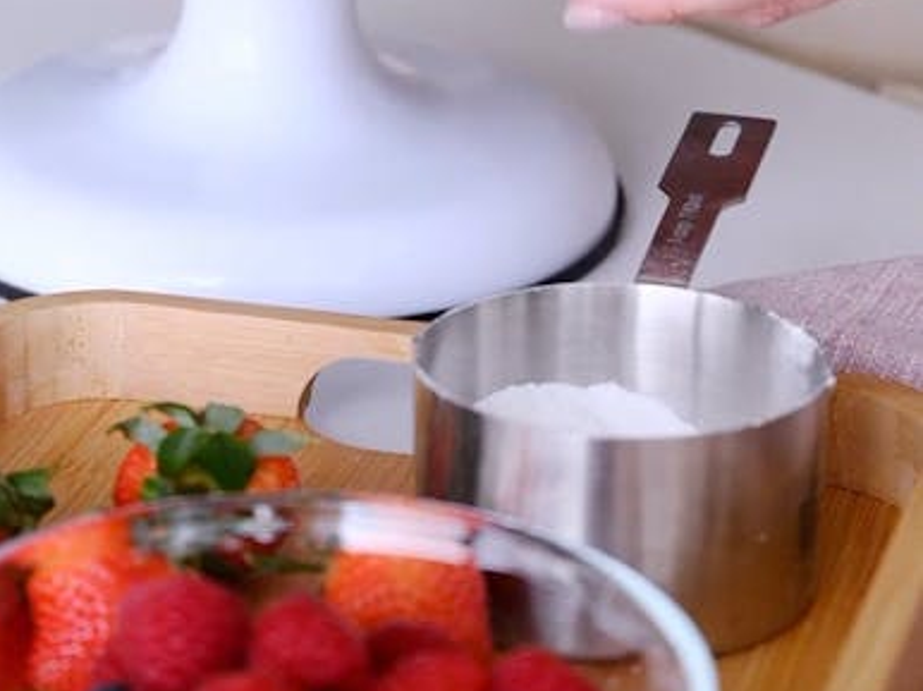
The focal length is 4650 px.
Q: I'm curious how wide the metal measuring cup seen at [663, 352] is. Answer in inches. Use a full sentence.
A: The physical width of the metal measuring cup seen at [663, 352] comes out to 3.4in.
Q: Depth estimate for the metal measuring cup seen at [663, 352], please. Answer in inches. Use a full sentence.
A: From where the picture was taken, the metal measuring cup seen at [663, 352] is about 40.5in away.
